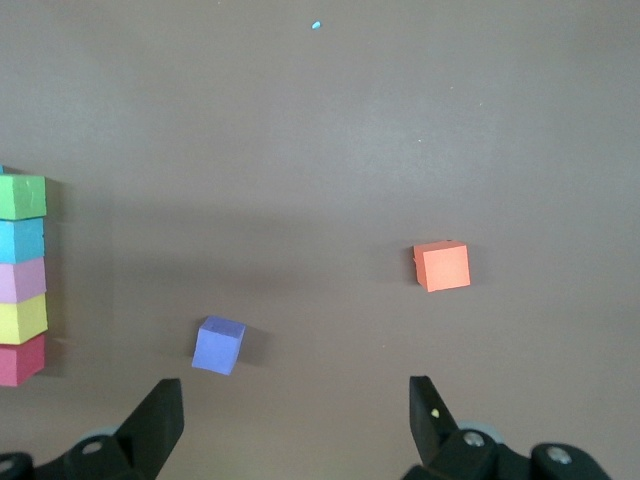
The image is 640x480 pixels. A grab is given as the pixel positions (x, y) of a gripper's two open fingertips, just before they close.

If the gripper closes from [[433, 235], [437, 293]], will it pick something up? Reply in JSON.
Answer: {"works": true}

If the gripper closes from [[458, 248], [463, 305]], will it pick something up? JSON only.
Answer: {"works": false, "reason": "finger_hits_object"}

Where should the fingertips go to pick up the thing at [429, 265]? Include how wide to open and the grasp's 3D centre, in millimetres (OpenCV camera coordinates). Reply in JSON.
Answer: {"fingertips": [[411, 269], [468, 258]], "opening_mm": 86, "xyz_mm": [174, 33, 573]}

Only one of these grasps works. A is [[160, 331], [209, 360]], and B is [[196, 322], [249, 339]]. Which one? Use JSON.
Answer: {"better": "B", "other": "finger_hits_object"}

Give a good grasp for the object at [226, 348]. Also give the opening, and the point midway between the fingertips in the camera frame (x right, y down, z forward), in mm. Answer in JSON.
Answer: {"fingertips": [[195, 337], [245, 350]], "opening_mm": 79, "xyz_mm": [-158, 158, 599]}

